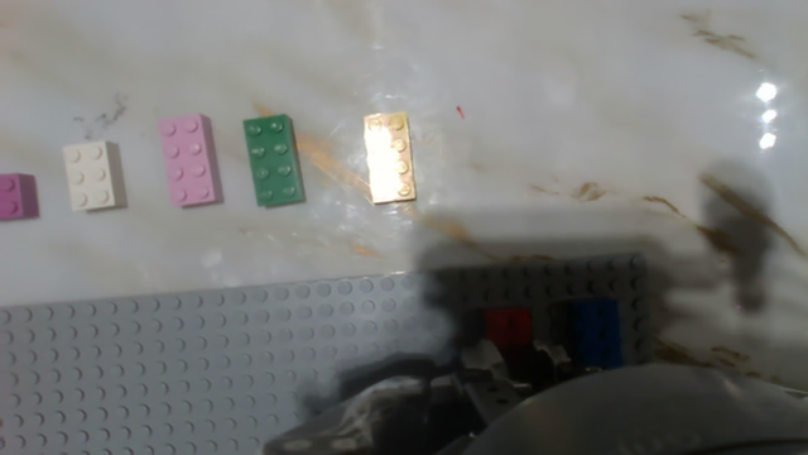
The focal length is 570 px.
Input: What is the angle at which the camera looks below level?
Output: 89°
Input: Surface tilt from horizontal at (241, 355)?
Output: 1°
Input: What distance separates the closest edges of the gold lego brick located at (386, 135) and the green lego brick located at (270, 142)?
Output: 2.4 cm
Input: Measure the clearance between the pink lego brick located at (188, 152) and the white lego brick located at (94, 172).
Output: 1.8 cm
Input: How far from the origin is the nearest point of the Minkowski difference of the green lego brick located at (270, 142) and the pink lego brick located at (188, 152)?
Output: 1.2 cm
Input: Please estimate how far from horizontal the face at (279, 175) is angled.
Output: 3°
